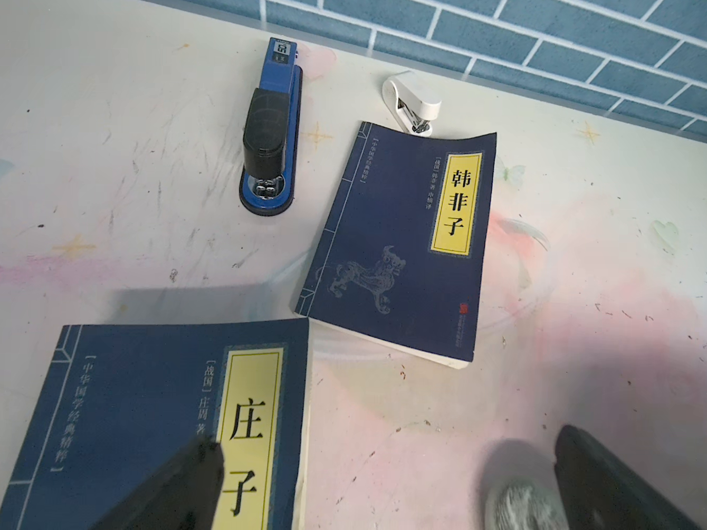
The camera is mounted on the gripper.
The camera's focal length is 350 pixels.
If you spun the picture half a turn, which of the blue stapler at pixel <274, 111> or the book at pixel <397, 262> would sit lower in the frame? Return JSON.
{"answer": "the blue stapler"}

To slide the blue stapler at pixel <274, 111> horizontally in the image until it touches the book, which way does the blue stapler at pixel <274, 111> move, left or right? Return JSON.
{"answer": "right"}

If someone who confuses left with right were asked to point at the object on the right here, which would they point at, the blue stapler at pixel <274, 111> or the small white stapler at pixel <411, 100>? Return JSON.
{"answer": "the blue stapler"}

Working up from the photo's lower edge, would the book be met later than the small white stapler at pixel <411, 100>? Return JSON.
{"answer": "no"}

